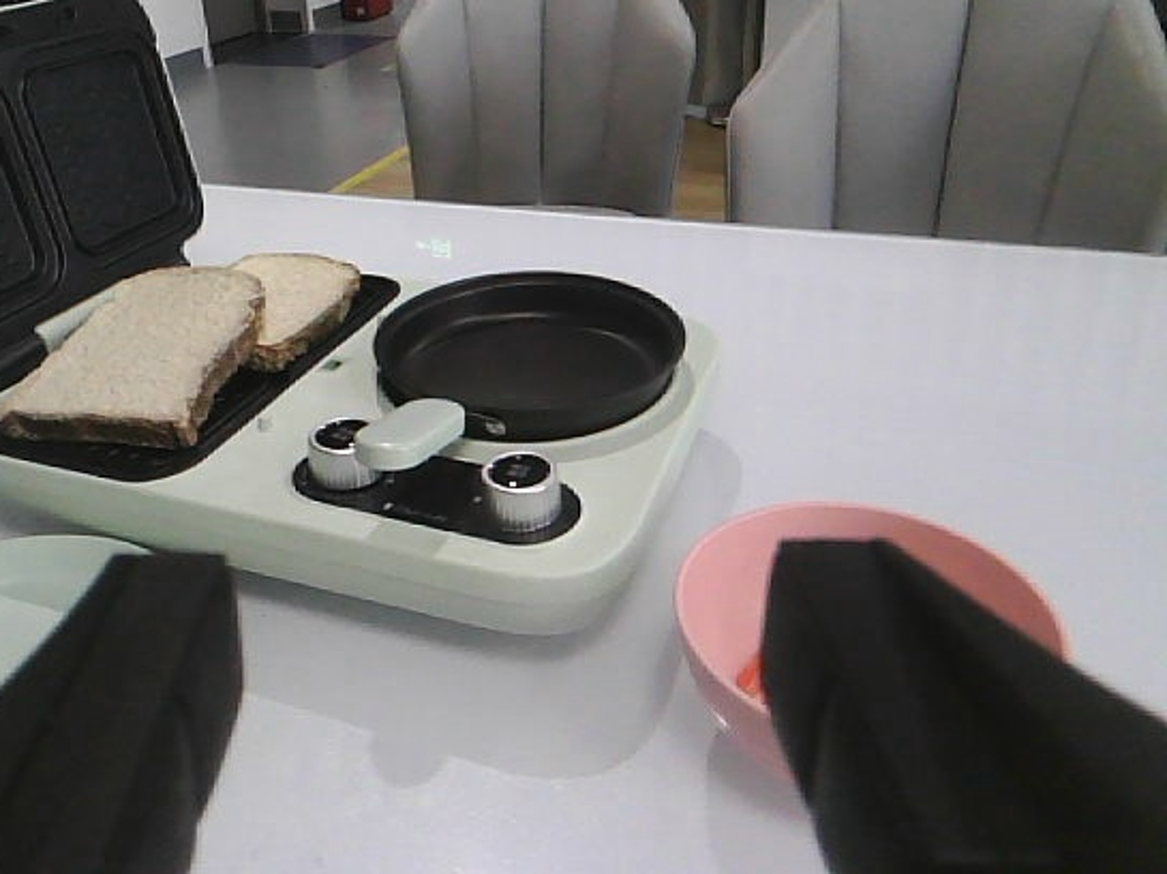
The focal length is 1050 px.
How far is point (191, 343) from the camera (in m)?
0.546
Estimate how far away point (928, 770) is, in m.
0.069
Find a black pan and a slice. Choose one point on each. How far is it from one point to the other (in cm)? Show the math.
Black pan: at (551, 354), depth ≈ 58.1 cm
Slice: at (135, 375), depth ≈ 52.9 cm
Offset across the image ≈ 21.2 cm
Depth offset = 58.1 - 52.9 = 5.2 cm
Total distance = √(offset across the image² + depth offset²) = √(21.2² + 5.2²) = 21.8 cm
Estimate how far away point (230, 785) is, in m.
0.397
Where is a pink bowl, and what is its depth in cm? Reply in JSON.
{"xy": [722, 583], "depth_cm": 41.7}
